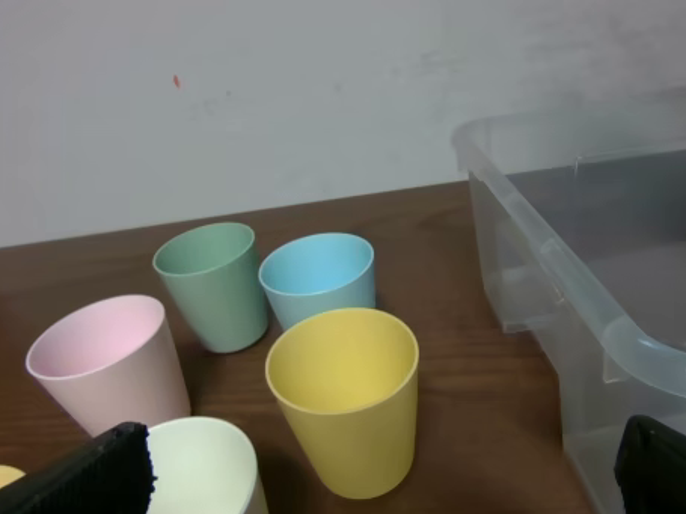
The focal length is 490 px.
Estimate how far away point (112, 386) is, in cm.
27.1
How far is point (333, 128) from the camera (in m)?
0.557
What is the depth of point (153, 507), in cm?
23.0
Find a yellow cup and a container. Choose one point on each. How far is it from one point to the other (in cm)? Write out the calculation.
Yellow cup: at (343, 361), depth ≈ 28.5 cm
Container: at (617, 317), depth ≈ 16.8 cm
Offset across the image ≈ 10.8 cm
Depth offset = 28.5 − 16.8 = 11.7 cm
Straight-line distance = √(offset across the image² + depth offset²) = √(10.8² + 11.7²) = 15.9 cm
